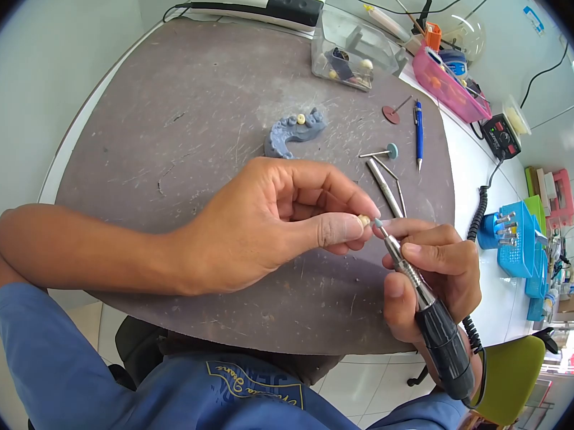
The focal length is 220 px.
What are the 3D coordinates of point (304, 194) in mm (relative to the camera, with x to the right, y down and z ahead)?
(12, -14, 157)

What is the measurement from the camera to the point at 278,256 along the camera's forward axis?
117 millimetres

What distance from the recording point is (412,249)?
0.371 feet

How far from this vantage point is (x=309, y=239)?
125mm

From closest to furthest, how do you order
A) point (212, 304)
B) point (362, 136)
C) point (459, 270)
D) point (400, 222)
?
point (459, 270) < point (400, 222) < point (212, 304) < point (362, 136)

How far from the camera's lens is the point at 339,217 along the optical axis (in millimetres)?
133

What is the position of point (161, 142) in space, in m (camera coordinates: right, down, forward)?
(-0.117, -0.070, 0.176)

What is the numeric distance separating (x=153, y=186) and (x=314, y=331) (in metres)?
0.192

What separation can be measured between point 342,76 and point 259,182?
0.201m

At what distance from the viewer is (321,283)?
18.8cm

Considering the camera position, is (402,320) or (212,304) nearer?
(402,320)

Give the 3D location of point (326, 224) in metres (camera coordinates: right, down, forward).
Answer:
(0.023, 0.005, 0.129)

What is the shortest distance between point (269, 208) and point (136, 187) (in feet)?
0.428

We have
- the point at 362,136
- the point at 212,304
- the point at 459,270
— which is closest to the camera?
the point at 459,270

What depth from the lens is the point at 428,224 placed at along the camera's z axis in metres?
0.133

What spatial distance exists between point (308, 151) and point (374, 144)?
84mm

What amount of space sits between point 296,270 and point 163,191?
0.135m

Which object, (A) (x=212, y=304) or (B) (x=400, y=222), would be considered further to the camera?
(A) (x=212, y=304)

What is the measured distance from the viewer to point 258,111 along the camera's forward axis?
0.669 ft

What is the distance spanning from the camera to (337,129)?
222mm

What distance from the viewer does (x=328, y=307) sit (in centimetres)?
18.5

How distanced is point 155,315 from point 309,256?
146 millimetres
